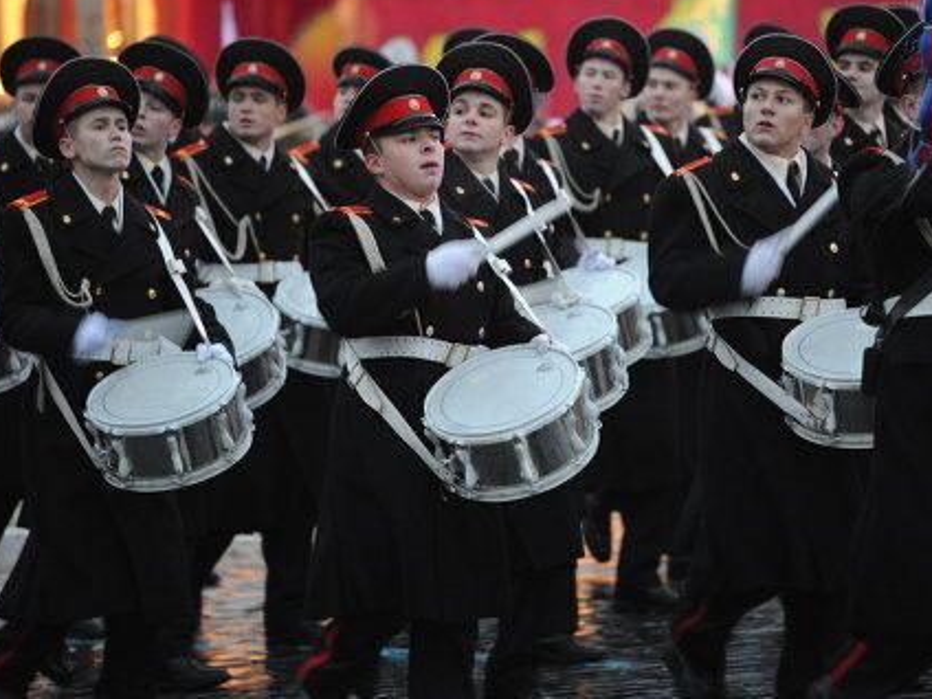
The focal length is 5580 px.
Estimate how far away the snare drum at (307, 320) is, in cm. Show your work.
Endpoints: (296, 271), (320, 377)
Physical size ≈ 40.1 cm
Apparent size = sqrt((320 - 296)^2 + (377 - 271)^2) = 109 px
Depth = focal length * physical size / apparent size = 5580 * 40.1 / 109 = 2052.8 cm
